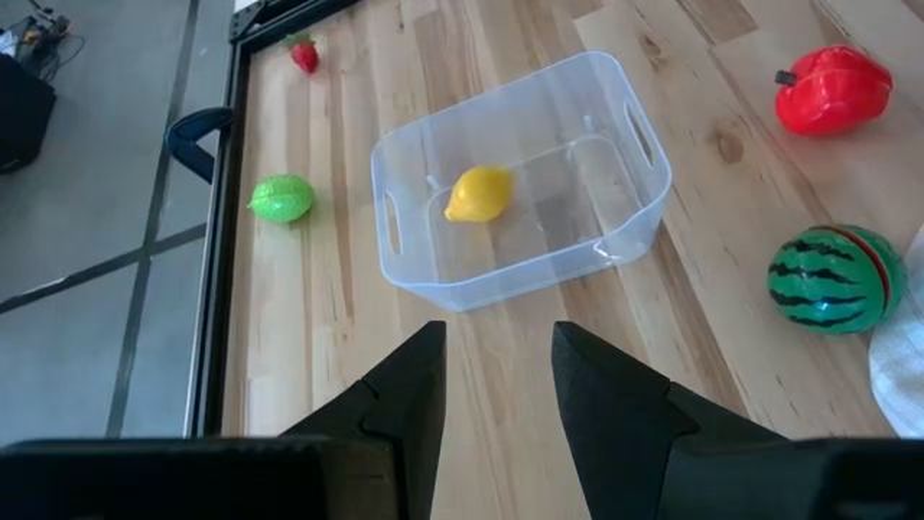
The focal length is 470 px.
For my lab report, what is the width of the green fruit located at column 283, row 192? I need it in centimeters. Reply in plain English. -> Somewhere near 5.8 cm.
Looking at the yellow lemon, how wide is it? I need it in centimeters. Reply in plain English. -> About 4.9 cm.
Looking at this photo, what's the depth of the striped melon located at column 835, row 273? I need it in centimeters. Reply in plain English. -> I'd estimate 24.8 cm.
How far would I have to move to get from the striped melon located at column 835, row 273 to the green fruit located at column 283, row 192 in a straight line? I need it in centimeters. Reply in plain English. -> Estimated: 43.1 cm.
